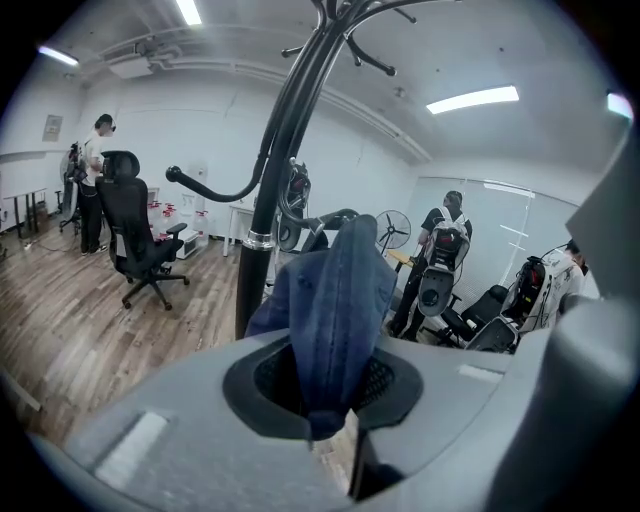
Q: the spot at pixel (214, 146) or the spot at pixel (344, 122) nearer to camera
A: The spot at pixel (214, 146) sits closer.
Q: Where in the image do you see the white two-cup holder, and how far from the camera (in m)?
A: I'd need a view that shows the white two-cup holder, and this one doesn't.
Q: How much distance separates the camera from the coat rack at (273, 185), in m?
A: It's about 0.19 metres away.
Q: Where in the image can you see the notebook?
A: I don't see the notebook anywhere in the frame.
Q: If I'm looking through this camera, how far away is the spot at pixel (457, 259), in m?
A: 1.02 metres or so.
